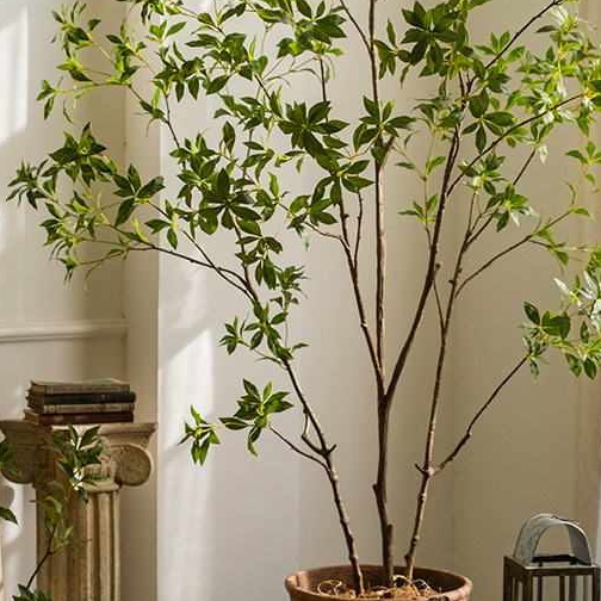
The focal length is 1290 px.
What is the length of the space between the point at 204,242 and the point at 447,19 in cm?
109

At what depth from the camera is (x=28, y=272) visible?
340 cm

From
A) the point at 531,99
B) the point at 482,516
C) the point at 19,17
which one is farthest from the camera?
the point at 482,516

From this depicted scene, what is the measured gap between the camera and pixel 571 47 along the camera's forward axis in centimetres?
279

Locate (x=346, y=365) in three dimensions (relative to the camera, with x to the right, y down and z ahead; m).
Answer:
(0.14, 0.20, 3.95)

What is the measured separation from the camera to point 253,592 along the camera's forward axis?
11.9 ft

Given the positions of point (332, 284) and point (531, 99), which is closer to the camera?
point (531, 99)

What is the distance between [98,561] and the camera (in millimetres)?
3149

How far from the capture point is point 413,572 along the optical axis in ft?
10.3

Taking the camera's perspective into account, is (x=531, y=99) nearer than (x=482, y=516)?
Yes

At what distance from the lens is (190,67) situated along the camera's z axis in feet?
9.27

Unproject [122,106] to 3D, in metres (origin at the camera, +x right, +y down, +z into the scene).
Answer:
(-0.49, -0.53, 3.55)

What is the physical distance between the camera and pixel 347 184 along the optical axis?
263cm

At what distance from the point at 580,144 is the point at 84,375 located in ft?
4.98

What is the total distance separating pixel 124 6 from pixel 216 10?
0.39 metres

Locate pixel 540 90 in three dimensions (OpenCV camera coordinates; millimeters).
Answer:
(513, -449, 2757)

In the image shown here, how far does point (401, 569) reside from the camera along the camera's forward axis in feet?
10.4

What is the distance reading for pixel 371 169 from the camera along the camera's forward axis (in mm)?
3871

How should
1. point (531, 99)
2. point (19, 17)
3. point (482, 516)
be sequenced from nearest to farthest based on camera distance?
1. point (531, 99)
2. point (19, 17)
3. point (482, 516)

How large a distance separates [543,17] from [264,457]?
159 cm

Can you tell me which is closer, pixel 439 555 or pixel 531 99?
pixel 531 99

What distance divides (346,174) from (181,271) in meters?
0.84

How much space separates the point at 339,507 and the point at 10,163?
1238mm
